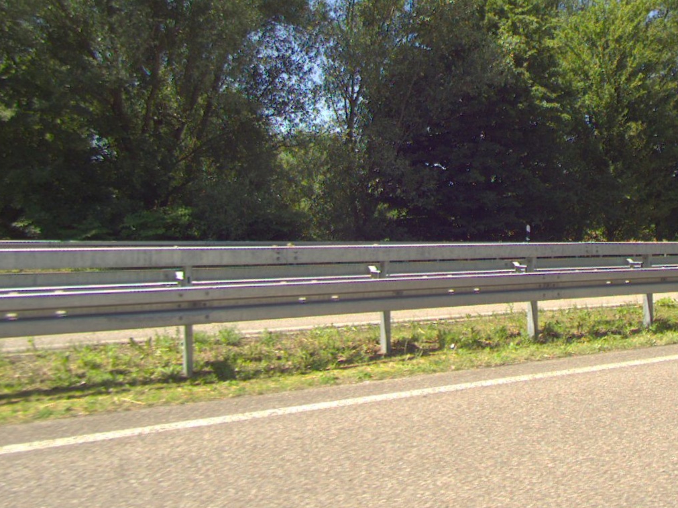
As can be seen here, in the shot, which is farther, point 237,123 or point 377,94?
point 377,94

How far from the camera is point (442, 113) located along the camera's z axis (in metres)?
25.9

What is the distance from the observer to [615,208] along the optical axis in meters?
30.2

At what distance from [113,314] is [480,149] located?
22157 mm

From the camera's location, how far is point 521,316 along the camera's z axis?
832 centimetres

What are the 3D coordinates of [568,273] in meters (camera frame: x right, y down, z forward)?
(2.74, 0.23, 7.67)

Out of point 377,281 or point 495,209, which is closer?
point 377,281

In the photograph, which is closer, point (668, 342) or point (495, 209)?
point (668, 342)

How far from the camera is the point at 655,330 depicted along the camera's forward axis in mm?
7368

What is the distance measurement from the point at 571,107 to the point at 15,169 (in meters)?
20.2

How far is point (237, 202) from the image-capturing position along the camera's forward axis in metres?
21.5

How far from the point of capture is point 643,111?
97.6 ft

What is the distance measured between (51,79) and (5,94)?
3.89ft

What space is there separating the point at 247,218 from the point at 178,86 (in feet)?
20.6

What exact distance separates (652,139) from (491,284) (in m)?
27.0

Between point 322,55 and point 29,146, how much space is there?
482 inches

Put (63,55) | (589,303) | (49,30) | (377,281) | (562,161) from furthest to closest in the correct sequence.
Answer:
(562,161), (63,55), (49,30), (589,303), (377,281)

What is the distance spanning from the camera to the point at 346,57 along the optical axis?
2312 centimetres

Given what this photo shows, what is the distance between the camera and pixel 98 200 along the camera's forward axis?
69.4 ft

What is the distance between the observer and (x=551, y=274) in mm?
7575

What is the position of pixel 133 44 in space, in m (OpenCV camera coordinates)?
(-5.83, -5.79, 19.34)

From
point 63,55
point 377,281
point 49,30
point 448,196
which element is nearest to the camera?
point 377,281

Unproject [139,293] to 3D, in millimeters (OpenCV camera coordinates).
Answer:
(-1627, 303, 5730)
